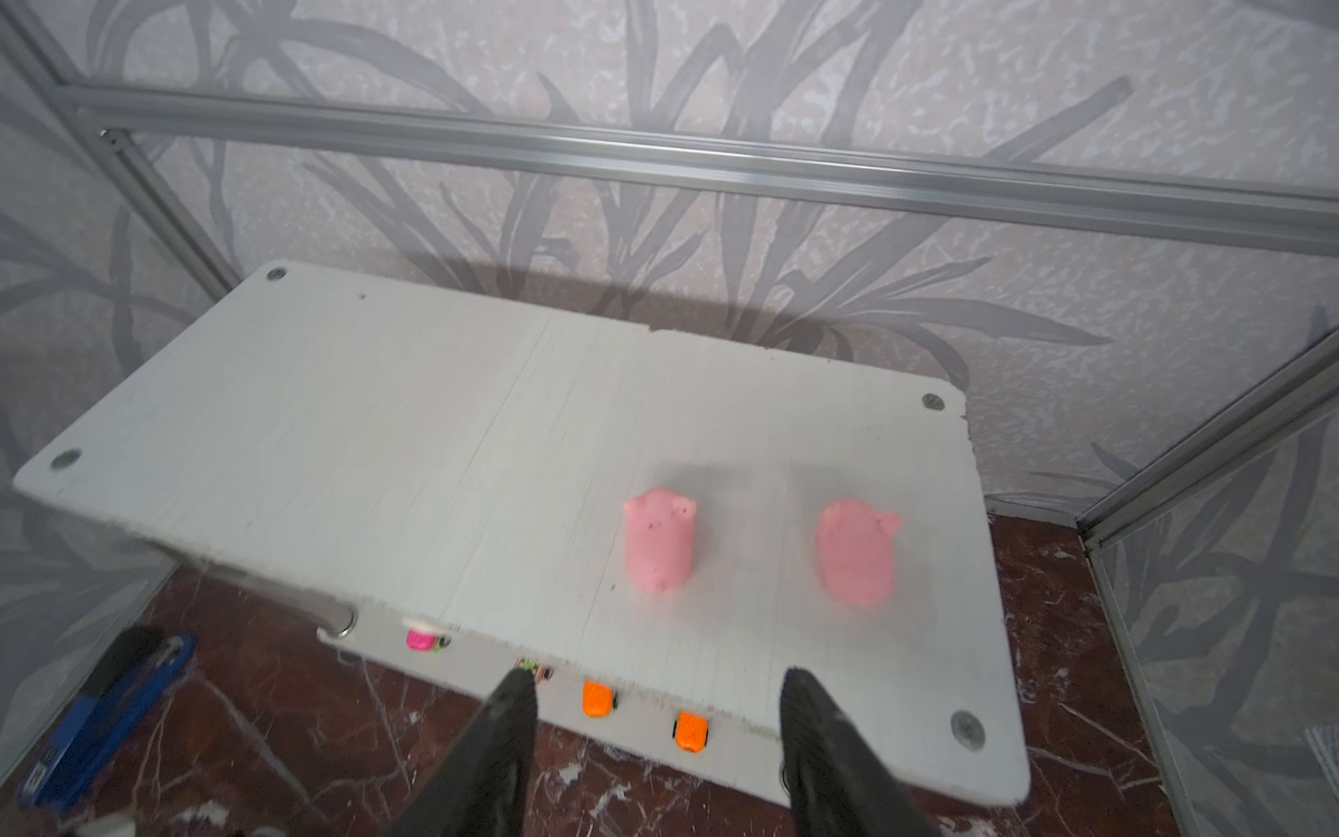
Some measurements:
Suppose the top board at (392, 443) and a cup placed at the exact middle of the image trade positions. Which way does the cup travel, right or left?

Left.

Would it be wrong to call the pink pig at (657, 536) the larger one compared with the top board at (392, 443)?

Yes.

Of the blue stapler and the pink pig, how many sit further right in the photo than the pink pig: none or one?

None.

Would nudging the pink pig rightward in the camera's view give it more room from the blue stapler?

Yes.

If the camera's far clipping plane were pulled steadily inward, which of the blue stapler or the pink pig would get clipped first?

The blue stapler.

Sorting detections by x ascending, would the top board at (392, 443) come after or before an object sitting exactly at the image centre?

Before.

